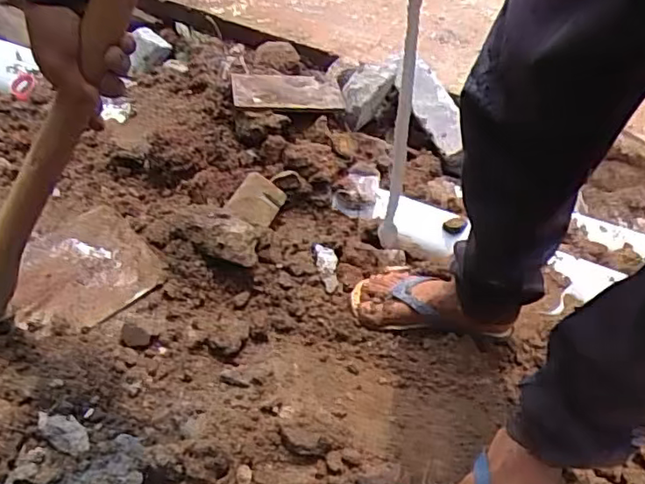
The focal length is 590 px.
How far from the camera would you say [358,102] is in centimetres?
114.0

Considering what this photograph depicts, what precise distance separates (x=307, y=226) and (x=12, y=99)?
693 millimetres

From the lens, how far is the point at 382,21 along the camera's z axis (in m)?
1.39

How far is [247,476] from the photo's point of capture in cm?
72.5

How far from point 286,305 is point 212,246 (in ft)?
0.47

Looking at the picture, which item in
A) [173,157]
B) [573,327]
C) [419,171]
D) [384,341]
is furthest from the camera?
[419,171]

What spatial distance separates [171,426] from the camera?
2.493ft

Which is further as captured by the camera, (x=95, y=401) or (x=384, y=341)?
(x=384, y=341)

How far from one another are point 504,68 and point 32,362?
0.69 metres

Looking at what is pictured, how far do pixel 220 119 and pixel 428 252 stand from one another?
0.48 meters

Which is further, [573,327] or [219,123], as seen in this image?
[219,123]

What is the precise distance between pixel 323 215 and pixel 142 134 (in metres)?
0.38

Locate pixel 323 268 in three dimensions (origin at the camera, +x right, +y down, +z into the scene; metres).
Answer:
(0.002, 0.042, 0.953)

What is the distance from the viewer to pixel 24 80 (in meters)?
1.25

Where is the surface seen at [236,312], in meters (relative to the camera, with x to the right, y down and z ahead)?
(-0.131, 0.108, 0.897)

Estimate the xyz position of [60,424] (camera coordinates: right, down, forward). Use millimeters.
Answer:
(-324, 226, 728)

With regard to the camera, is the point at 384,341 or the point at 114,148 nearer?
the point at 384,341

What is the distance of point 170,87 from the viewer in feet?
4.13

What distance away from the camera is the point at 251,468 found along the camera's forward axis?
730mm

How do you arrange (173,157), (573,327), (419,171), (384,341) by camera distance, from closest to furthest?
(573,327), (384,341), (173,157), (419,171)

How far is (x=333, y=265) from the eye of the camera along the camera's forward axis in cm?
96.0

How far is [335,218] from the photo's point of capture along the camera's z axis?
3.485ft

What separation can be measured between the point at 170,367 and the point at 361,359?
271 millimetres
